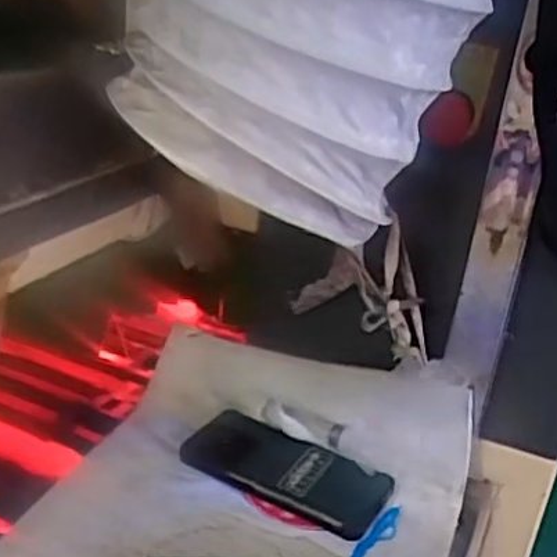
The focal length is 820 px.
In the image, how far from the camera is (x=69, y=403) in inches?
31.21

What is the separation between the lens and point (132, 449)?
0.670 metres

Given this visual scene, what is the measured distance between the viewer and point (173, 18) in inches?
19.03

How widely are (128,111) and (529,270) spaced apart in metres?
0.336

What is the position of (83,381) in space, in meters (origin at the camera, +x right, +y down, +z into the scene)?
(-0.203, 0.108, 0.846)

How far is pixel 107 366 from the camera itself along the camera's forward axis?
884 millimetres

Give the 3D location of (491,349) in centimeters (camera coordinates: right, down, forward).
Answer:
(17.2, 5.8, 67.8)

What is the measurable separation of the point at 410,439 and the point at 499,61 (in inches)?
11.81

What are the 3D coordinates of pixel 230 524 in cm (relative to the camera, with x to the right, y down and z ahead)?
(-3.6, 18.7, 61.9)

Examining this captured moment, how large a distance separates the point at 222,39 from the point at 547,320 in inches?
14.32

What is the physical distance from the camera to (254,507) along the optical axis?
0.635 meters

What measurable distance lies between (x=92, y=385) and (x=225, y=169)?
424mm

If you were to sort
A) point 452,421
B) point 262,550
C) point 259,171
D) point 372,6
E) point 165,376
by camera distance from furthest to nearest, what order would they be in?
point 165,376
point 452,421
point 262,550
point 259,171
point 372,6

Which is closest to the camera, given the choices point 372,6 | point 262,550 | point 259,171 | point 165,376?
point 372,6

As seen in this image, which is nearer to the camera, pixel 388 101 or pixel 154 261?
pixel 388 101

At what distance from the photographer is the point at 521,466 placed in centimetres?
72.4

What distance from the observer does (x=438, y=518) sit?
669mm

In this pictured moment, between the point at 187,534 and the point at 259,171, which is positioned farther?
the point at 187,534

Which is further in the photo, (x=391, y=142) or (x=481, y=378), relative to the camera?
(x=481, y=378)

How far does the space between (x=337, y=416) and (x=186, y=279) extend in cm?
18.4

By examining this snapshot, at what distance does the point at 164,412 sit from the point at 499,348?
29.1 centimetres

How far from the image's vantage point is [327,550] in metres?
0.601

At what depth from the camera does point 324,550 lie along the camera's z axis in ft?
1.969
